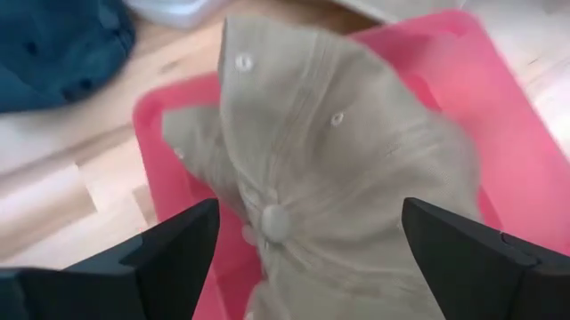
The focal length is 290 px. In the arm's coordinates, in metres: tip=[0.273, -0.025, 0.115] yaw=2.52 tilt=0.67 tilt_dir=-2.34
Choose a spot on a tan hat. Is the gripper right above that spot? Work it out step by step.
Tan hat: at (338, 160)
Spot straight below the gripper: (299, 223)
Offset right in the picture ≈ 0.021 m
Offset up in the picture ≈ 0.033 m
Picture right, in the arm's axes = (cos(yaw), sin(yaw)) = (cos(2.52), sin(2.52)) = (-0.813, 0.582)
Picture up, in the arm's axes = (-sin(yaw), cos(yaw)) = (-0.582, -0.813)
Move = offset right * picture right + offset up * picture up = 0.021 * (-0.813, 0.582) + 0.033 * (-0.582, -0.813) = (-0.036, -0.015) m
Target = tip + move = (0.273, -0.025) + (-0.036, -0.015) = (0.237, -0.040) m
Distance to move = sqrt((-0.036)^2 + (-0.015)^2) = 0.039 m
Lined up (within 0.02 m)? 0.039 >= 0.02, so no
